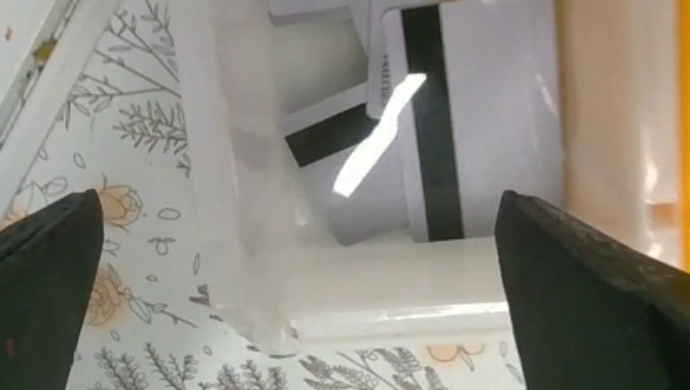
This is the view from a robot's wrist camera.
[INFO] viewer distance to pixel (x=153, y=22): 25.1 cm
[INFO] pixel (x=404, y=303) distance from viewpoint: 24.0 cm
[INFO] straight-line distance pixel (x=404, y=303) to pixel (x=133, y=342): 11.6 cm
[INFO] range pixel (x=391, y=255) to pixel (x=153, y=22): 12.0 cm
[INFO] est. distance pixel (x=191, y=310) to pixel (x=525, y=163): 13.7 cm
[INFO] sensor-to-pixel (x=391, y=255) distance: 26.4 cm
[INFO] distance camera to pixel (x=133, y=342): 28.8 cm
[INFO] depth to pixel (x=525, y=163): 25.1 cm
